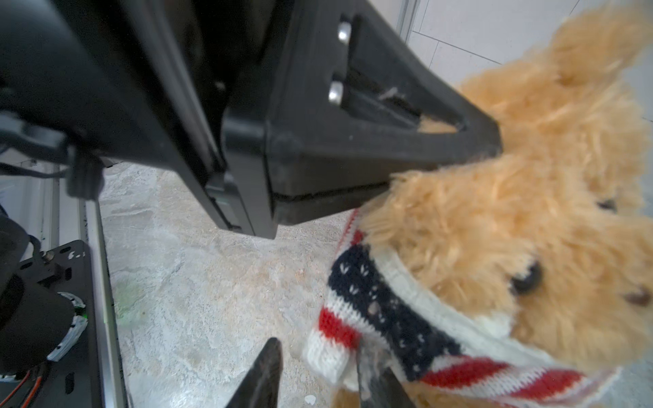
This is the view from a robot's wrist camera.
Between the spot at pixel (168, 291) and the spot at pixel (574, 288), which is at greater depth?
the spot at pixel (168, 291)
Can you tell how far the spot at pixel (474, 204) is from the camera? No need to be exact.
7 cm
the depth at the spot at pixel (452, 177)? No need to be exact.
7 cm
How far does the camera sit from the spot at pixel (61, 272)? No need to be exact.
25 cm
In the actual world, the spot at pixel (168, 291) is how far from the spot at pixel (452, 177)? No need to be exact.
29 cm
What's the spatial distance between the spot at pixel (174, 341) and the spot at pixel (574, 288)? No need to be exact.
28 cm
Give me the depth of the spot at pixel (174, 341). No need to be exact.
23 cm
